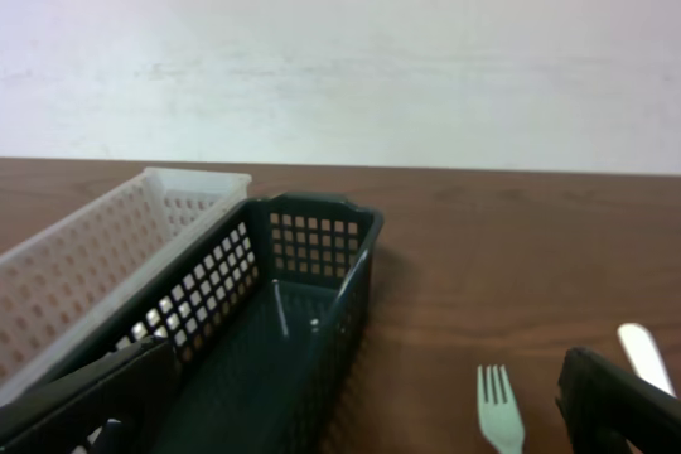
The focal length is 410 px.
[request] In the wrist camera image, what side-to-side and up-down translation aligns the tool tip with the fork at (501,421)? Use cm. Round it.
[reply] 9 centimetres right and 15 centimetres down
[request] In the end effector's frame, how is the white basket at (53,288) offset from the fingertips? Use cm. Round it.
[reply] 24 centimetres left, 11 centimetres down and 19 centimetres forward
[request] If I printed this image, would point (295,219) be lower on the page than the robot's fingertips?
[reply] No
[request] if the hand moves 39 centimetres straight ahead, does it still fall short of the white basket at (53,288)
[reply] No
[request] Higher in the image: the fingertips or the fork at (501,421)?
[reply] The fingertips
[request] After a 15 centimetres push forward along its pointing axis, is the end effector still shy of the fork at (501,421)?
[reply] No
